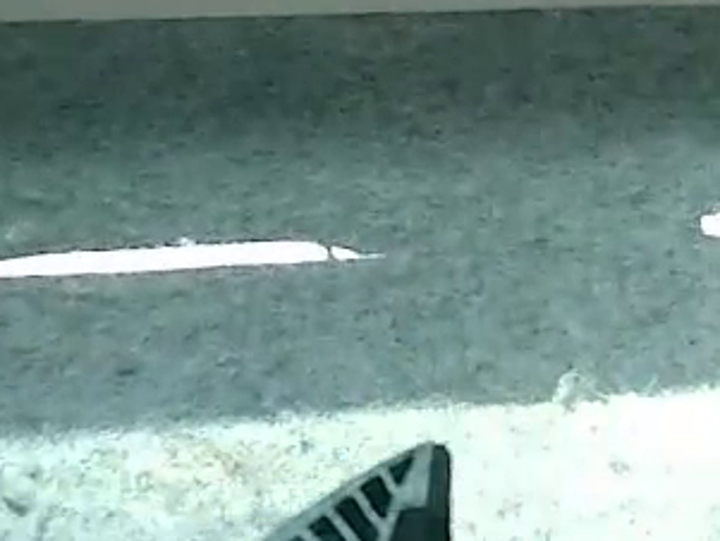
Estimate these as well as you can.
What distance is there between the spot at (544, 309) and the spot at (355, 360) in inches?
2.5 inches
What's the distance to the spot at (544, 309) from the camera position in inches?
13.4 inches
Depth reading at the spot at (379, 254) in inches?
14.4 inches
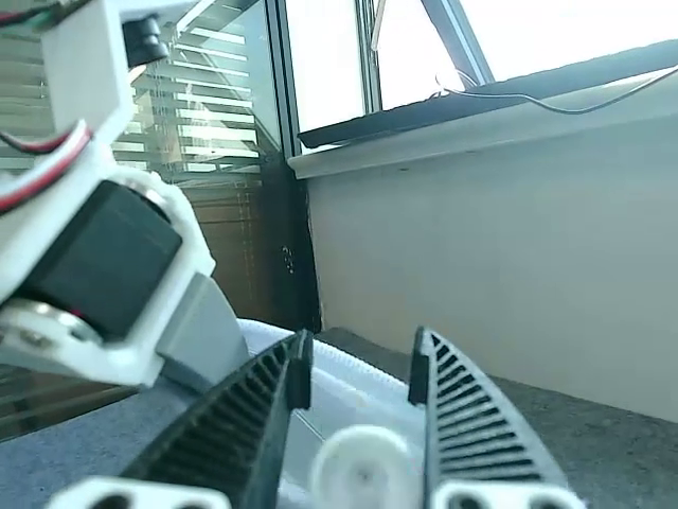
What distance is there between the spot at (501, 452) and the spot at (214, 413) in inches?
2.1 inches
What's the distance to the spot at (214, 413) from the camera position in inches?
3.7 inches
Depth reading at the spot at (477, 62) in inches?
34.4 inches
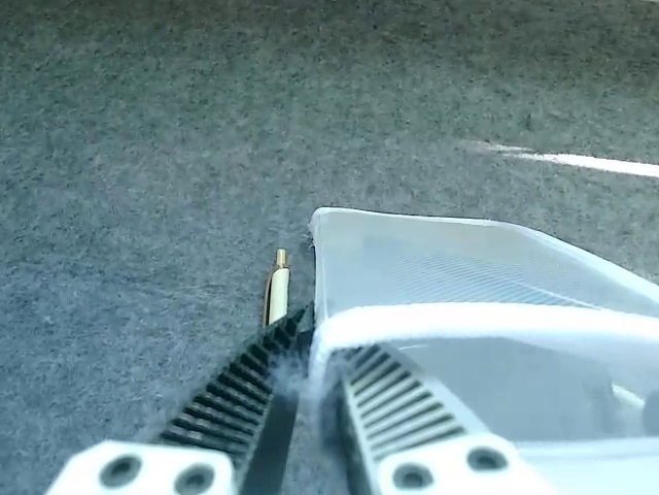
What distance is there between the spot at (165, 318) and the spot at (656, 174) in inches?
13.0 inches
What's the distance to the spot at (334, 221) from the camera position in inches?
11.2 inches
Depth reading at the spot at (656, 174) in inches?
12.3 inches
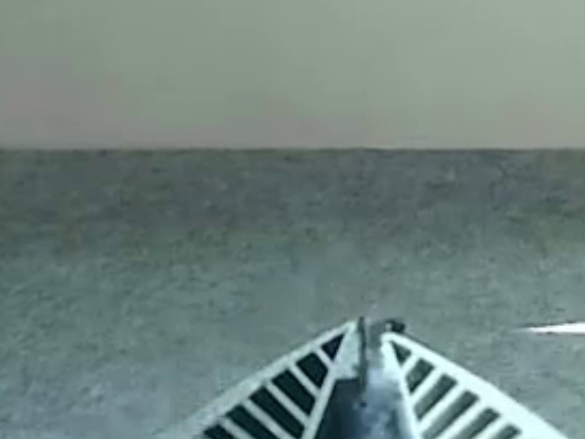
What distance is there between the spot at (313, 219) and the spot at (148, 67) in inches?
5.7 inches
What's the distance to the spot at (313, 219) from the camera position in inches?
20.6 inches
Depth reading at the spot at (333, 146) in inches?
23.1 inches
